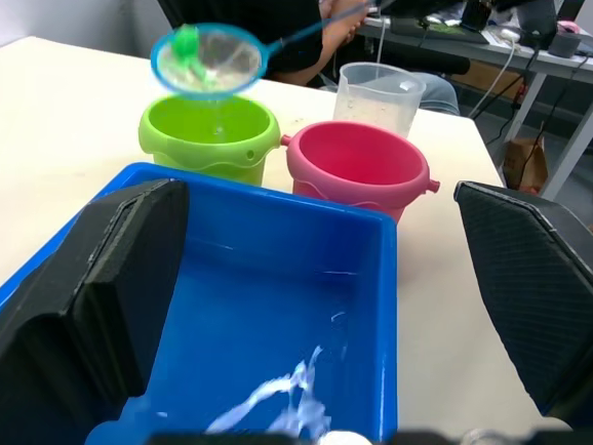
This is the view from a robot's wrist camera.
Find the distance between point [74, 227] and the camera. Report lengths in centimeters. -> Approximately 6.5 centimeters.
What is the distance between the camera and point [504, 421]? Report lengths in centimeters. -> The camera is 18.7 centimeters from point [504, 421].
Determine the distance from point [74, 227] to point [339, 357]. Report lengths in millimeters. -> About 194 millimeters, straight-line.
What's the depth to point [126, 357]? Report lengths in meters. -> About 0.064 meters from the camera.
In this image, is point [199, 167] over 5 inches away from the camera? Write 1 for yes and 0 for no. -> 1
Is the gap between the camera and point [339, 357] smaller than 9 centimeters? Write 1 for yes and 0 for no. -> 0
